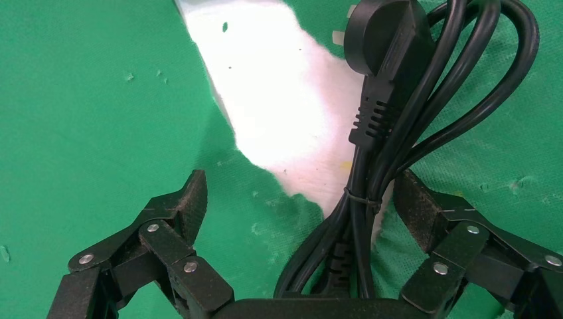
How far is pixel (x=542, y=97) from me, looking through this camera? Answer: I'd say 5.1 inches.
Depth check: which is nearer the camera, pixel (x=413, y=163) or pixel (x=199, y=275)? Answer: Pixel (x=199, y=275) is closest.
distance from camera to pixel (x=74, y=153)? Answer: Estimated at 7.7 inches.
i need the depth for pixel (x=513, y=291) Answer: About 3.7 inches from the camera.
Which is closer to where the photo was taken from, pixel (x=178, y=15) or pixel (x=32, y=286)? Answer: Pretty sure it's pixel (x=178, y=15).
